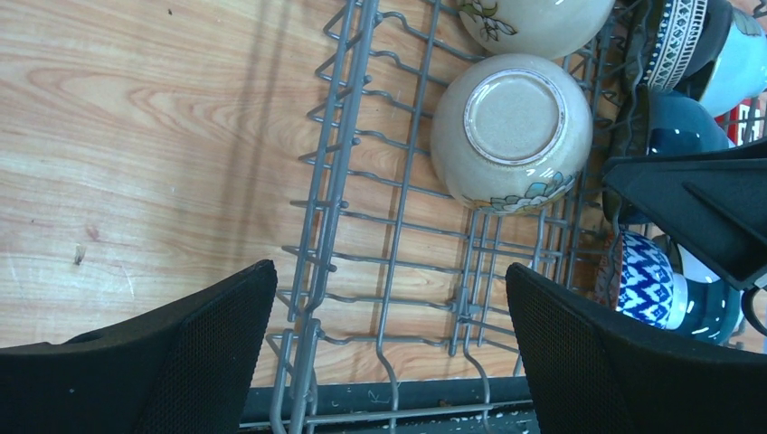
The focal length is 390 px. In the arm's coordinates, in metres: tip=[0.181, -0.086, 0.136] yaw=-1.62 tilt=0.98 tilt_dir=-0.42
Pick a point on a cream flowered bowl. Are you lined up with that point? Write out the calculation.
Cream flowered bowl: at (512, 115)
Spot straight below the gripper: (301, 248)
Offset right in the picture ~ 0.102 m
Offset up in the picture ~ 0.083 m
Picture right, in the arm's axes = (cos(yaw), sin(yaw)) = (cos(-1.62), sin(-1.62)) = (-0.049, -0.999)
Picture up, in the arm's axes = (-sin(yaw), cos(yaw)) = (0.999, -0.049)
Move = offset right * picture right + offset up * picture up = 0.102 * (-0.049, -0.999) + 0.083 * (0.999, -0.049) = (0.078, -0.106) m
Target = tip + move = (0.181, -0.086) + (0.078, -0.106) = (0.259, -0.192) m
Length of the move = sqrt(0.078**2 + (-0.106)**2) = 0.132 m
Lined up (within 0.02 m)? 0.132 >= 0.02, so no
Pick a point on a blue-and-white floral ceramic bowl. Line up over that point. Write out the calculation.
Blue-and-white floral ceramic bowl: at (646, 297)
Spot straight below the gripper: (301, 248)
Offset right in the picture ~ 0.245 m
Offset up in the picture ~ -0.036 m
Picture right, in the arm's axes = (cos(yaw), sin(yaw)) = (cos(-1.62), sin(-1.62)) = (-0.049, -0.999)
Picture up, in the arm's axes = (-sin(yaw), cos(yaw)) = (0.999, -0.049)
Move = offset right * picture right + offset up * picture up = 0.245 * (-0.049, -0.999) + (-0.036) * (0.999, -0.049) = (-0.048, -0.243) m
Target = tip + move = (0.181, -0.086) + (-0.048, -0.243) = (0.133, -0.329) m
Length of the move = sqrt((-0.048)**2 + (-0.243)**2) = 0.248 m
Already lined up (within 0.02 m)? 0.248 >= 0.02, so no
